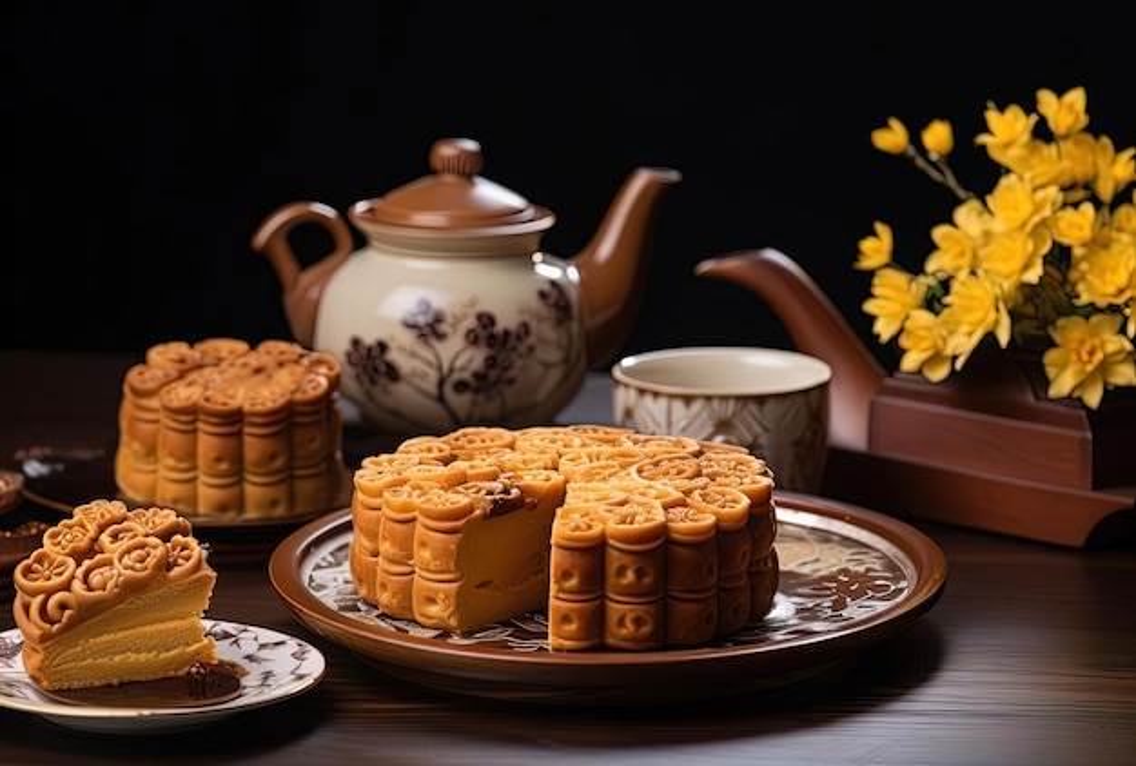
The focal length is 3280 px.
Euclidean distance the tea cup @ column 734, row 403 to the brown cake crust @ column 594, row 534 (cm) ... 21.6
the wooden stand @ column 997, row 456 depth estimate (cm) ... 139.9
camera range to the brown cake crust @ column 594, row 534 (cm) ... 118.2
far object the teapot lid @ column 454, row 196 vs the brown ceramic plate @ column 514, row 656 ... teapot lid
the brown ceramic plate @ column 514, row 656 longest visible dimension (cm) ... 23.5
